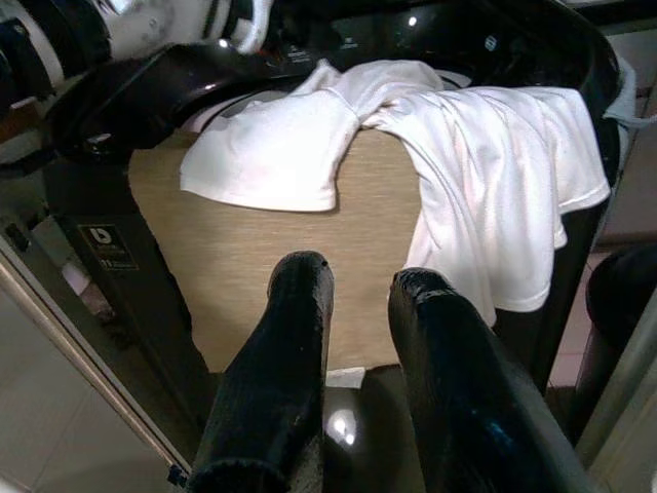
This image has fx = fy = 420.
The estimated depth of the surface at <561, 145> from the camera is 34.6 centimeters.
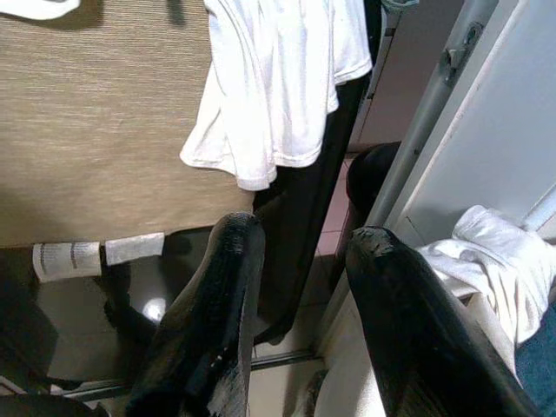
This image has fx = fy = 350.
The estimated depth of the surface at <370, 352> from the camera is 8.6 centimeters.
